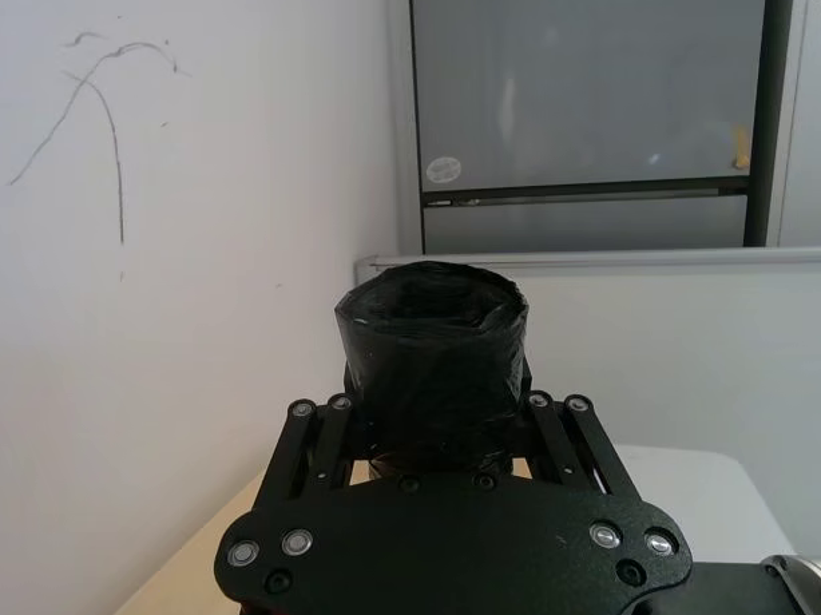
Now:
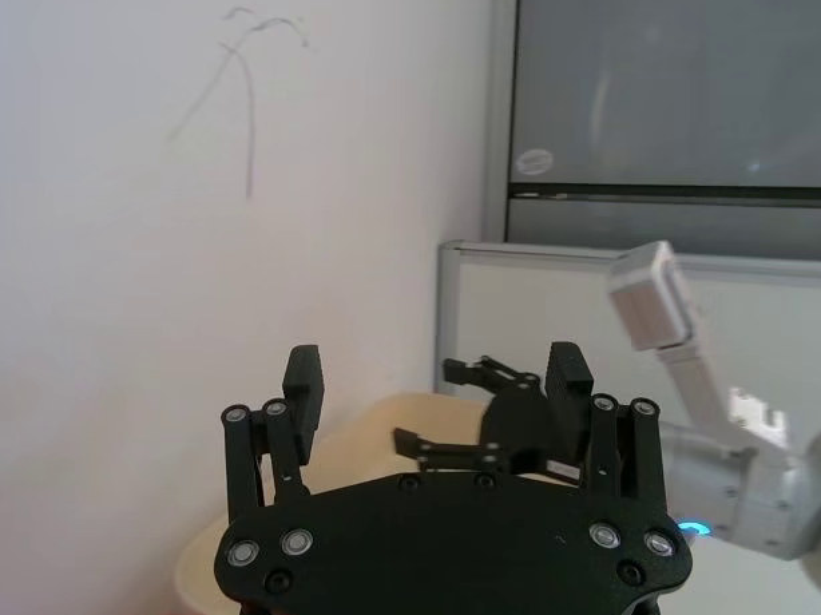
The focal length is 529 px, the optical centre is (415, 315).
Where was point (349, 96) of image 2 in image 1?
[234, 120]
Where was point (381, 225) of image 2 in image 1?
[287, 250]
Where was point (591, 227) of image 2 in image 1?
[506, 231]
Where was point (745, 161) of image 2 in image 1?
[643, 156]
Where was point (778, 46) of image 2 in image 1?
[660, 46]
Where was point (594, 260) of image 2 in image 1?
[509, 265]
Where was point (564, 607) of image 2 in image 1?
on the gripper
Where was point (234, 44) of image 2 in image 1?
[85, 73]
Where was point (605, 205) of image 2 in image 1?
[517, 207]
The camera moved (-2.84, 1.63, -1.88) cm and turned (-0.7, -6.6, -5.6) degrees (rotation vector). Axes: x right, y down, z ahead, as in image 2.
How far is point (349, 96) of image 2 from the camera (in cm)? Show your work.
Match in image 1: (234, 120)
Lens distortion: small
Without the rotation = (234, 120) rotated by (0.7, 6.6, 5.6) degrees = (318, 105)
Parallax in x = 318 - 349 = -31 px
Pixels from centre = 318 - 415 = -97 px
Depth = (focal length * move right - pixels from centre * move ahead) / parallax = (529 * (-2.84) - (-97) * (-1.88)) / (-31) = (-1502.36 - 182.36) / (-31) = -1684.72 / (-31) = 54.3 cm
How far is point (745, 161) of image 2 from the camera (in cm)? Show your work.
Match in image 1: (643, 156)
Lens distortion: small
Without the rotation = (643, 156) rotated by (0.7, 6.6, 5.6) degrees = (736, 167)
Parallax in x = 736 - 745 = -9 px, too small to triangulate
Depth: about 86.3 cm
